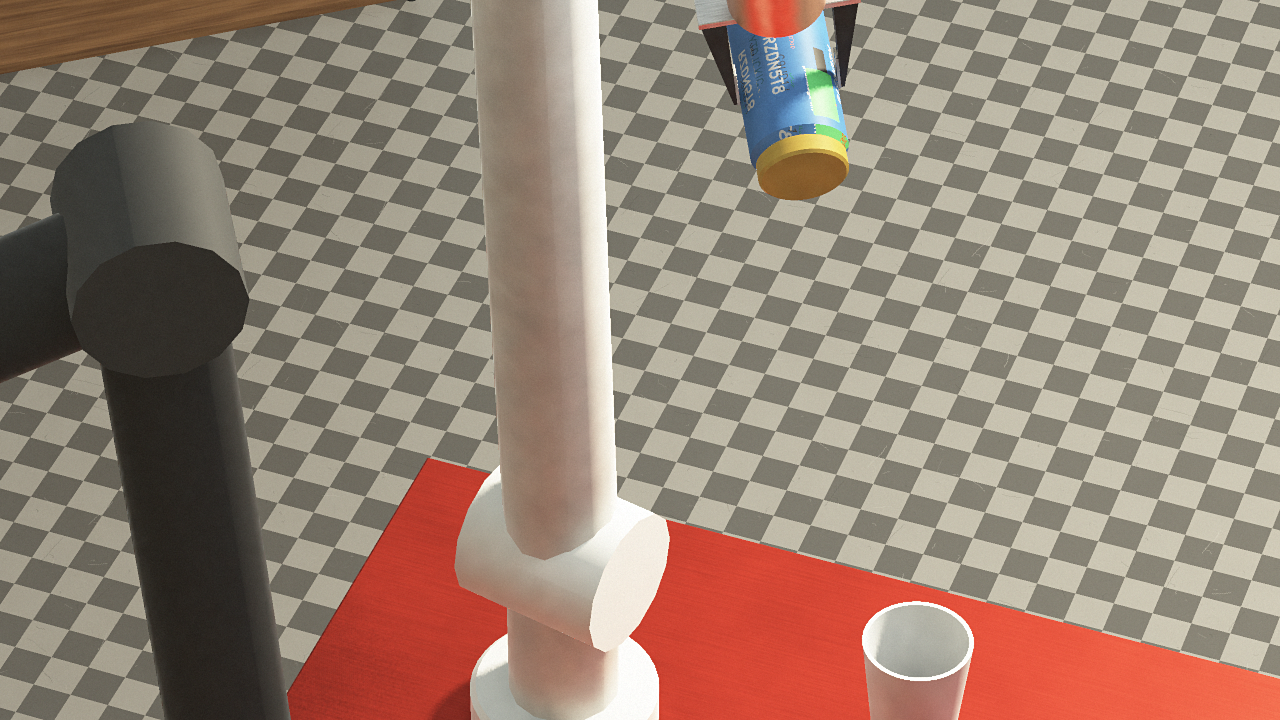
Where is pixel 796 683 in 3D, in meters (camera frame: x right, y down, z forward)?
(0.108, 0.223, 3.296)

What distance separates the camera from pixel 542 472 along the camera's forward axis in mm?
3061

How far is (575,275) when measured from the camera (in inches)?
115.99

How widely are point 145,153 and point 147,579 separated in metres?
0.272

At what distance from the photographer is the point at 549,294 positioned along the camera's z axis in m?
2.951

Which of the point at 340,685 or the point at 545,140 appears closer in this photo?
the point at 545,140

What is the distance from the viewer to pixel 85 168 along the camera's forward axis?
2.485 meters

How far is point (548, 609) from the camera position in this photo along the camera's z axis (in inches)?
123.09

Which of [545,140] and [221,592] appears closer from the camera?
[221,592]

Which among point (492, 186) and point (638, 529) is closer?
point (492, 186)

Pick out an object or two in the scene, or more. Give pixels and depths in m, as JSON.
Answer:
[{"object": "jar", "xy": [791, 111], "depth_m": 3.166}]

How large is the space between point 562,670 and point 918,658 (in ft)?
0.801

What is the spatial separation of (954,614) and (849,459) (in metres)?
1.288

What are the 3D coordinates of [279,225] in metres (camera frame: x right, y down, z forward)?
(-0.358, -0.133, 4.735)

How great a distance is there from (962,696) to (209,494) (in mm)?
787

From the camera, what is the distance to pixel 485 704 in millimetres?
3233

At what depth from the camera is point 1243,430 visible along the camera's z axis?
4.512m

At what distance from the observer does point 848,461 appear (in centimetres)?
448.0
